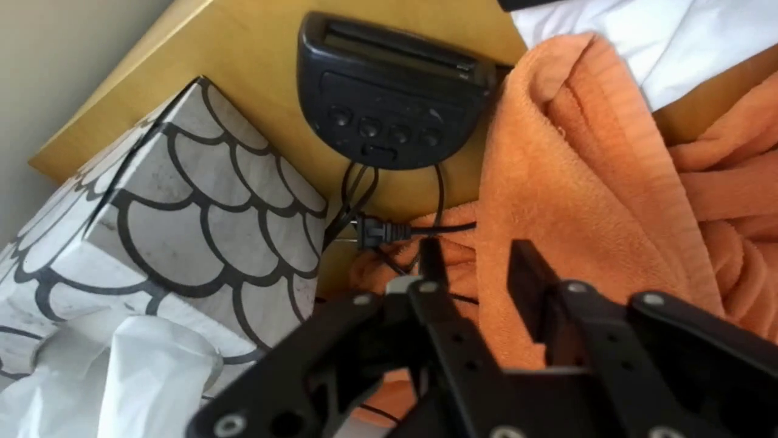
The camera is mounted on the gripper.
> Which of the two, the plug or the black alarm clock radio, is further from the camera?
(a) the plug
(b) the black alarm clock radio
(a)
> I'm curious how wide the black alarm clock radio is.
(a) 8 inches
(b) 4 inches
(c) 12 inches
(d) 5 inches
(b)
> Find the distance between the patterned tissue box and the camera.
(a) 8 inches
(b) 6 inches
(a)
